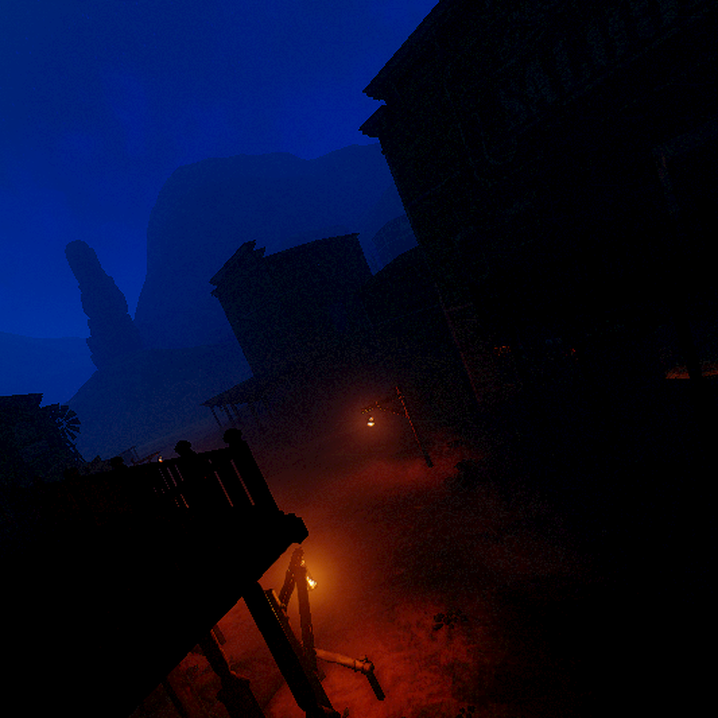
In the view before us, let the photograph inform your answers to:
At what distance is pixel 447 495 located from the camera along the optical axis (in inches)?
534

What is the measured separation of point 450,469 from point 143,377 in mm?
71695

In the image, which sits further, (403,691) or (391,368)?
(391,368)

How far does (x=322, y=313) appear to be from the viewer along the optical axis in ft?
98.6

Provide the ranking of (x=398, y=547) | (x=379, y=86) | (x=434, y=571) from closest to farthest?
1. (x=434, y=571)
2. (x=398, y=547)
3. (x=379, y=86)

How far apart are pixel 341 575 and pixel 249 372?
6083 cm

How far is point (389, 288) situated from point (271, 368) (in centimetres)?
1450

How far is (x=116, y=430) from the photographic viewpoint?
7113 centimetres

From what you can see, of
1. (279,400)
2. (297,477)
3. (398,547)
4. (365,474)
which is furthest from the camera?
(279,400)

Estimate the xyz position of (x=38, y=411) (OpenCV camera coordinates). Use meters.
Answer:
(-17.43, 2.84, 22.39)

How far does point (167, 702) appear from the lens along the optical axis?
7888mm

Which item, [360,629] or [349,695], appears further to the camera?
[360,629]

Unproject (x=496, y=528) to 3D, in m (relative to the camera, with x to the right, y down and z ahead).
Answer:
(3.51, 4.35, 11.00)

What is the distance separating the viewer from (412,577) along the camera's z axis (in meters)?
10.4

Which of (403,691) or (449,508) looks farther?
(449,508)

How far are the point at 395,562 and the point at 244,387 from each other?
24.7m

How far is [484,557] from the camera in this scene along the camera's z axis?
33.2ft

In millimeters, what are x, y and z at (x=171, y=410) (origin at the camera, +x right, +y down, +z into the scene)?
(-29650, 8095, 66336)

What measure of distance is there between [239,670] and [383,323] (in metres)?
18.0

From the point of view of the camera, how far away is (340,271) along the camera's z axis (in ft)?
102

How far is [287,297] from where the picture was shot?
28.7m

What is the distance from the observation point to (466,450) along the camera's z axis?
53.0ft

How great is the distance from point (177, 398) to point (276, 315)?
45469 mm
